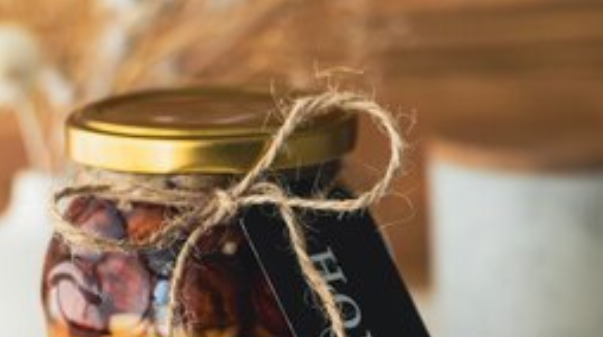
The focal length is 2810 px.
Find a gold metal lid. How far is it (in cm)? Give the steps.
Location: (198, 131)
Edge pixels: (67, 131), (354, 134)
Span in the image = sqrt((354 - 67)**2 + (134 - 131)**2) = 287 px
Actual span ~ 6.9 cm
Distance = focal length * actual span / span in the image = 2810 * 6.9 / 287 = 67.6 cm
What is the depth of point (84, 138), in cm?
67.9
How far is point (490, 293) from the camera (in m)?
0.895
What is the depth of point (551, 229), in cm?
88.4
